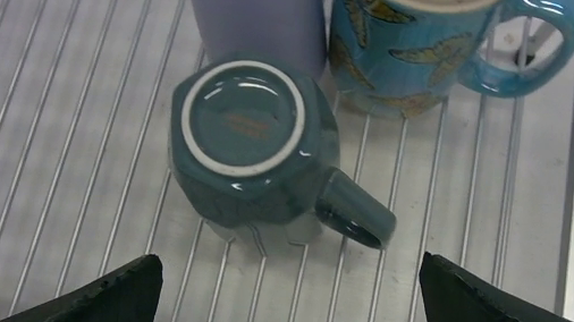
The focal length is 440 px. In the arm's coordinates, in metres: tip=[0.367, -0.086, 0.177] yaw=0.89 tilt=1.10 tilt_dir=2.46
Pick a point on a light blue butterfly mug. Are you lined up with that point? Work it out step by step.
Light blue butterfly mug: at (419, 3)
Going straight down, the gripper lands at: (295, 312)
Gap right in the picture ≈ 0.051 m
Gap up in the picture ≈ 0.113 m
Picture right, in the arm's axes = (cos(yaw), sin(yaw)) = (cos(0.89), sin(0.89)) = (0.629, 0.777)
Picture up, in the arm's axes = (-sin(yaw), cos(yaw)) = (-0.777, 0.629)
Move = gap right × picture right + gap up × picture up = 0.051 × (0.629, 0.777) + 0.113 × (-0.777, 0.629) = (-0.056, 0.111) m
Target = tip + move = (0.367, -0.086) + (-0.056, 0.111) = (0.311, 0.025) m
Distance to move = √((-0.056)² + 0.111²) = 0.124 m
Lined up (within 0.02 m)? 0.124 ≥ 0.02, so no
